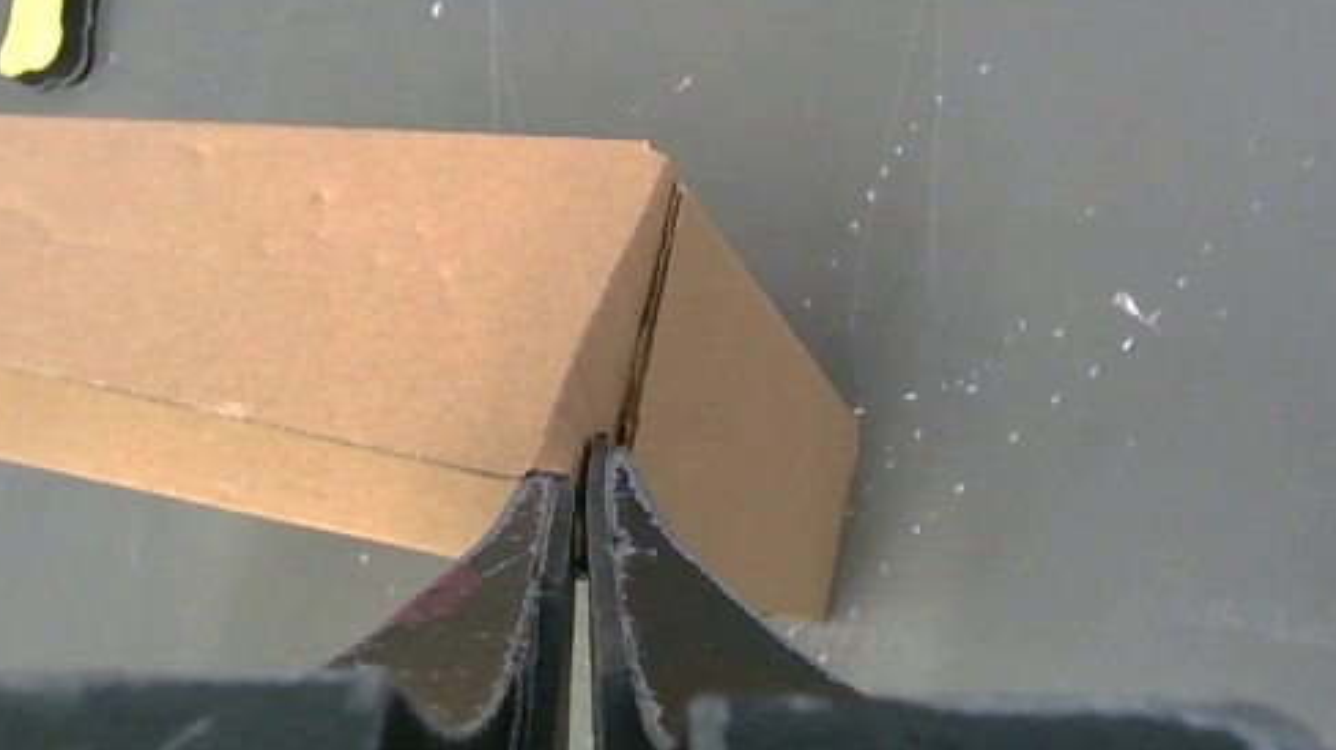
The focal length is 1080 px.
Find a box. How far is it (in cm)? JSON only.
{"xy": [343, 329], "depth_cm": 15.6}
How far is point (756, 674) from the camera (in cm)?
7.7
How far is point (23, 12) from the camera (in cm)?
48.3
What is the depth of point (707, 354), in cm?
18.4
